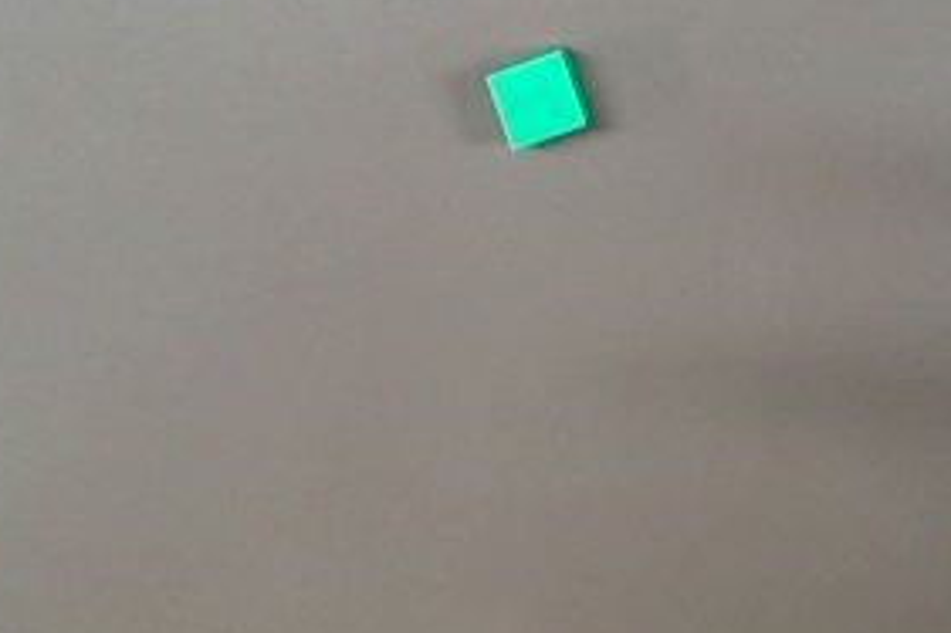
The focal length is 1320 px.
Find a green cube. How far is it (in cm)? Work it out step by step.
Location: (536, 99)
Opposite edges: (495, 116), (581, 85)
Span in pixels = sqrt((581 - 495)^2 + (116 - 85)^2) = 91 px
True span: about 4.0 cm
Depth = focal length * true span / span in pixels = 1320 * 4.0 / 91 = 58.0 cm
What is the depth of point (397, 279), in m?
0.614
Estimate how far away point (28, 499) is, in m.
0.657
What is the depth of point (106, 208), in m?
0.616
